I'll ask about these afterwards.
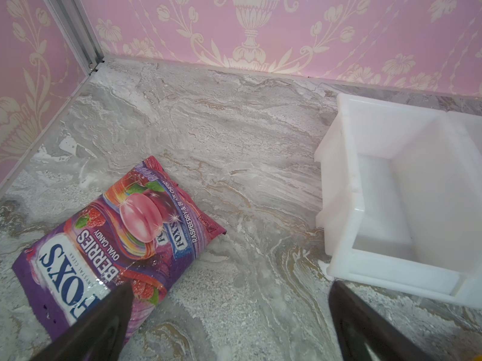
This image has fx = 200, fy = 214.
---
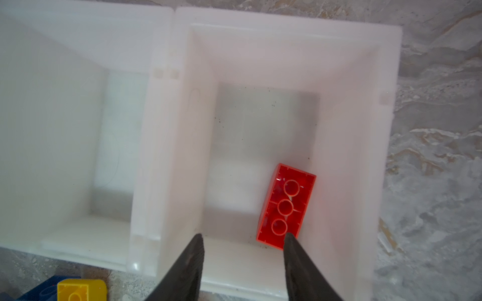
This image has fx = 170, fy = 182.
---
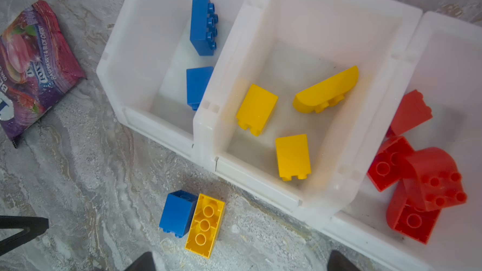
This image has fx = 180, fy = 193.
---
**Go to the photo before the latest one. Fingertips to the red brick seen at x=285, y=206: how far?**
61 millimeters

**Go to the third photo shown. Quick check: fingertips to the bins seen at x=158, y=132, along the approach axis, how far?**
133 millimeters

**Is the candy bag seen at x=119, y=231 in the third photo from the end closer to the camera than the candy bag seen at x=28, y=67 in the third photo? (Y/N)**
Y

